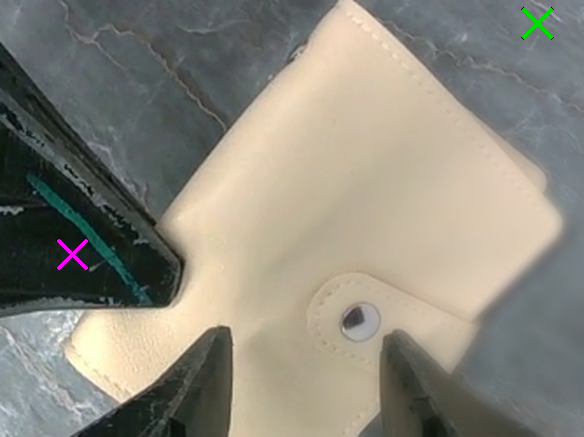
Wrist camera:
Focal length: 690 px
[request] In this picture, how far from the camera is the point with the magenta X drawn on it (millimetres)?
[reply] around 141 millimeters
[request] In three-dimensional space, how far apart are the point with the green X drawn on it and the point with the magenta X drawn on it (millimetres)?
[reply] around 137 millimeters
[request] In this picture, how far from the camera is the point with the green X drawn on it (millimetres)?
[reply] around 190 millimeters
